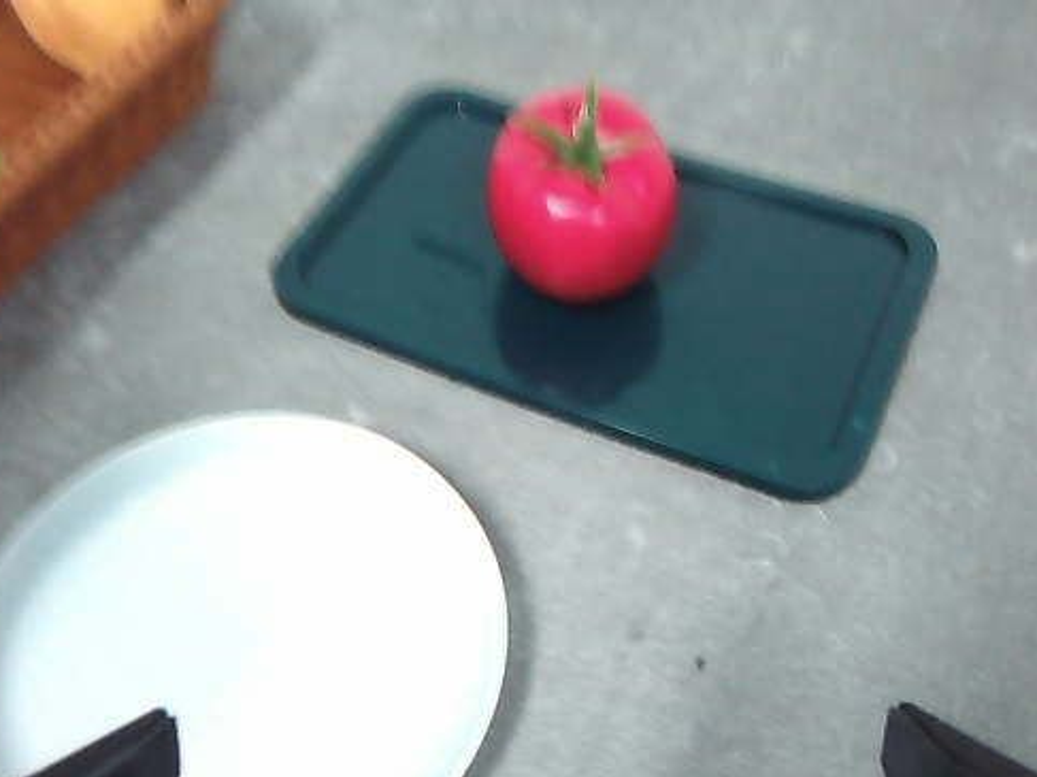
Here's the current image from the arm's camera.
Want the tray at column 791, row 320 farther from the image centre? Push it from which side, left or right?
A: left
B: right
A: left
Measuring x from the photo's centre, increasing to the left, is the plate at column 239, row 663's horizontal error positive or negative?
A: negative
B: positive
B: positive
